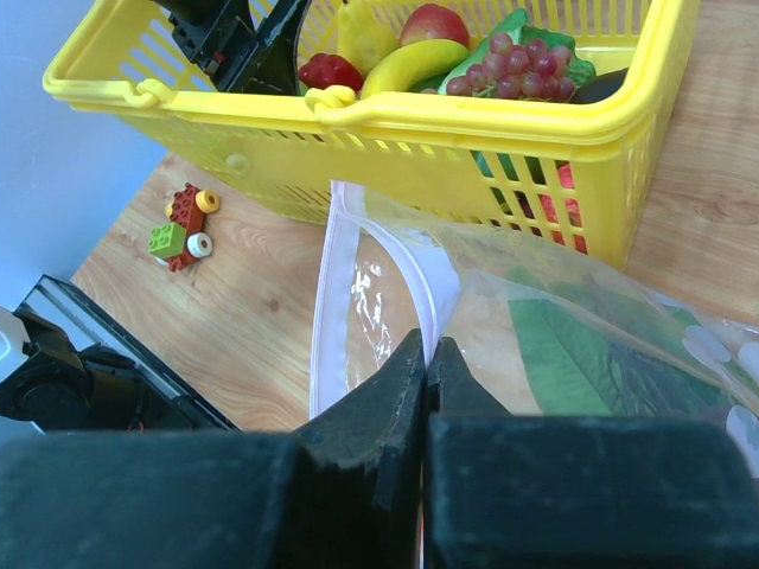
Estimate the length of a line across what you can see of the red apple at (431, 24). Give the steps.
Actual span ≈ 6.2 cm
Edges: (405, 24), (465, 26)
Span in pixels = sqrt((465 - 405)^2 + (26 - 24)^2) = 60 px
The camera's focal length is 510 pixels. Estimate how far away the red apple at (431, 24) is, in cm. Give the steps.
Depth = focal length * actual span / span in pixels = 510 * 6.2 / 60 = 52.7 cm
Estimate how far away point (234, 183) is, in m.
0.469
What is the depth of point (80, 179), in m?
0.690
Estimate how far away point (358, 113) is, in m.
0.240
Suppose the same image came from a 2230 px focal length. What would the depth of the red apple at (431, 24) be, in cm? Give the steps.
Depth = focal length * actual span / span in pixels = 2230 * 6.2 / 60 = 230.4 cm
